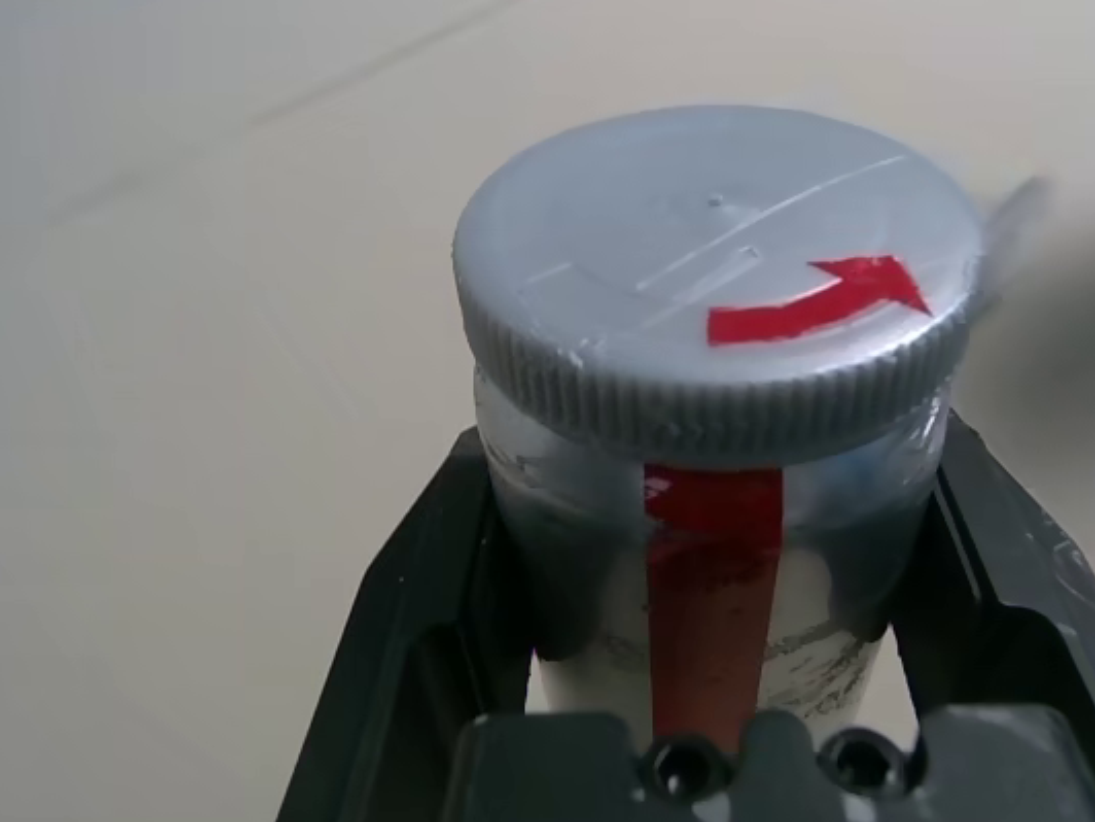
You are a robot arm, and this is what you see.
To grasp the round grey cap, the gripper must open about 4.7 cm.
